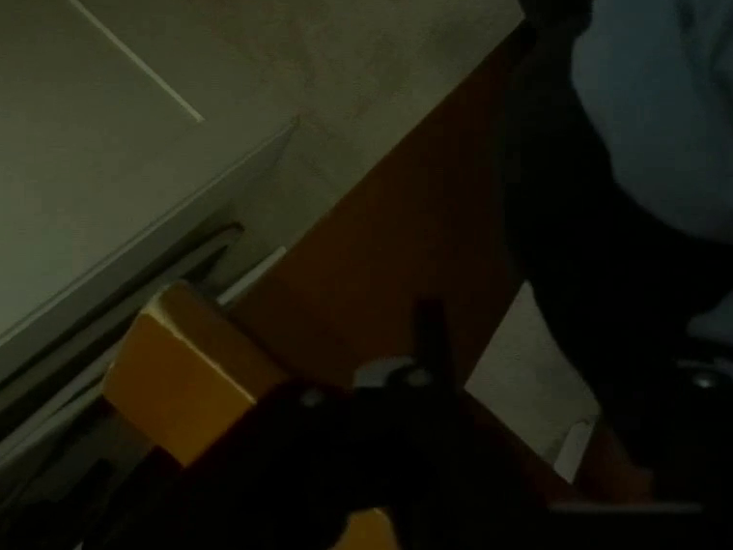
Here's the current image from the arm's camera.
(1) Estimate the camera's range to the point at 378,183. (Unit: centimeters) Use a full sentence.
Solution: The estimated depth of the point at 378,183 from the camera is 26.3 centimeters.
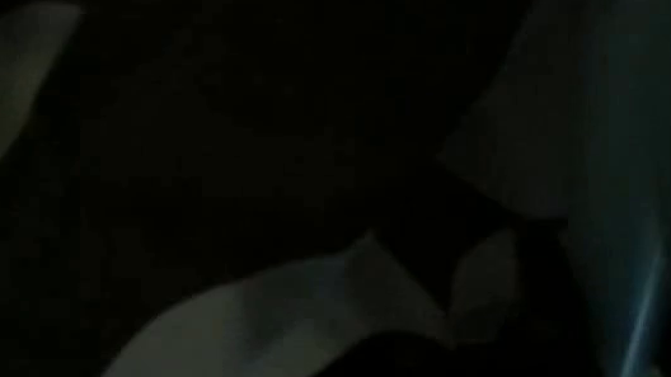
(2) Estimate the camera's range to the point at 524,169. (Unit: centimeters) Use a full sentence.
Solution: The estimated depth of the point at 524,169 from the camera is 17.6 centimeters.
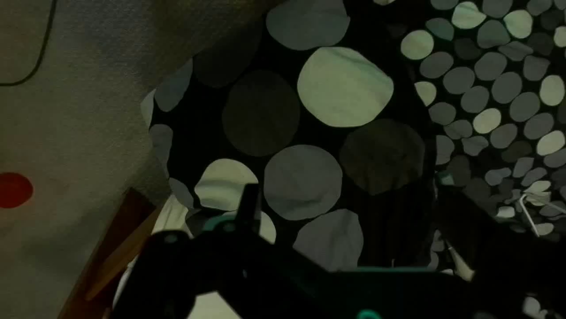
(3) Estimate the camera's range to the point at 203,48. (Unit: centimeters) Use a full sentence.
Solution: The estimated depth of the point at 203,48 from the camera is 103.9 centimeters.
